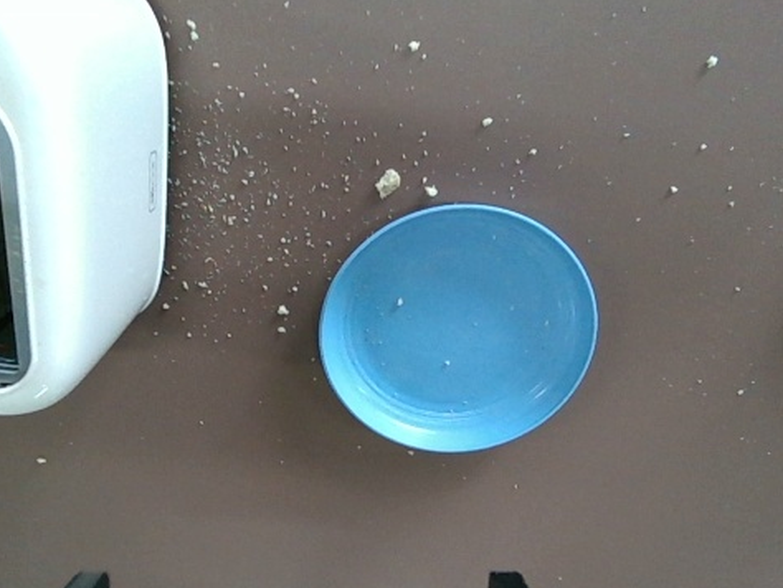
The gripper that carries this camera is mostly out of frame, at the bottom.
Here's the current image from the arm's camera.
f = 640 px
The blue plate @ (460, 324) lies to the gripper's right.
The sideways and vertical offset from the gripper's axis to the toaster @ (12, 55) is 124 mm to the left and 171 mm up.
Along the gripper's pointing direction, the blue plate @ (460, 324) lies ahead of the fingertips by 316 mm.
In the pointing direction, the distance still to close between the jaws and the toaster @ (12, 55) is 108 mm.
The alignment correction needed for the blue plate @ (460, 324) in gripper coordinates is 97 mm to the right and 49 mm up.
